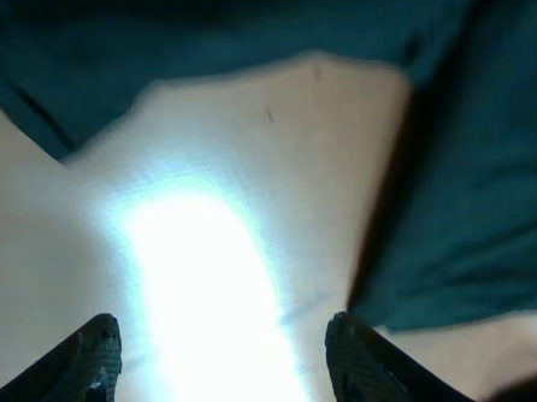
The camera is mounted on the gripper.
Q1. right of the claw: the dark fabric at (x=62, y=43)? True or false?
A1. false

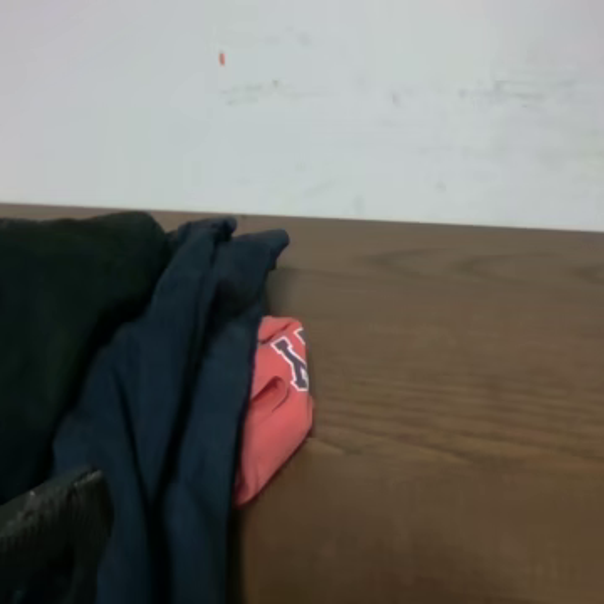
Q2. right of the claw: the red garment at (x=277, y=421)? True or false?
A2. false

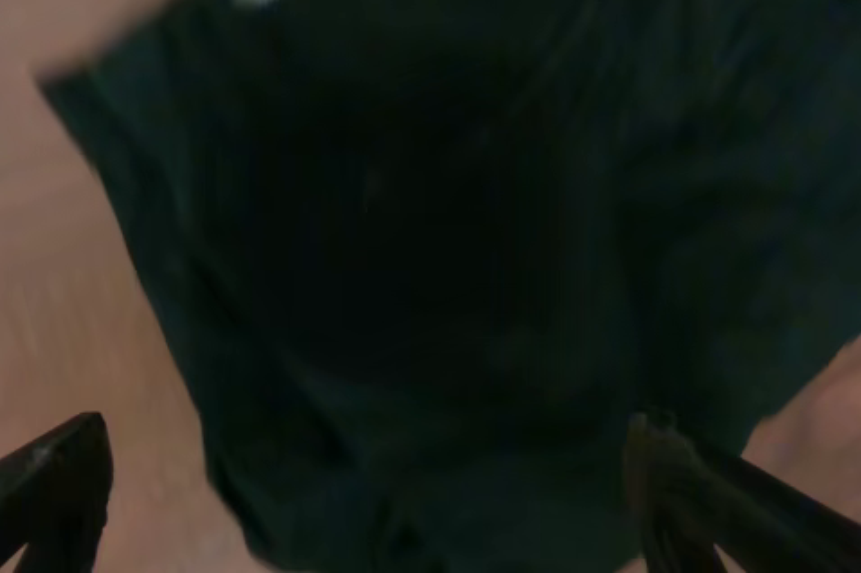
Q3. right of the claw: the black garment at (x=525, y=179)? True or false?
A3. true

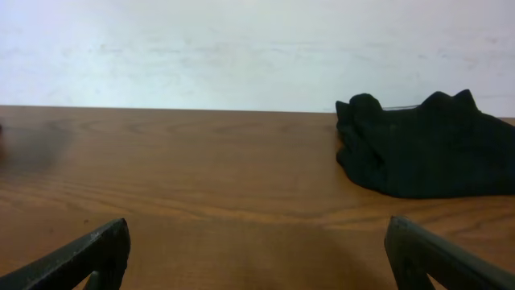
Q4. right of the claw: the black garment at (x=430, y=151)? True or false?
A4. true

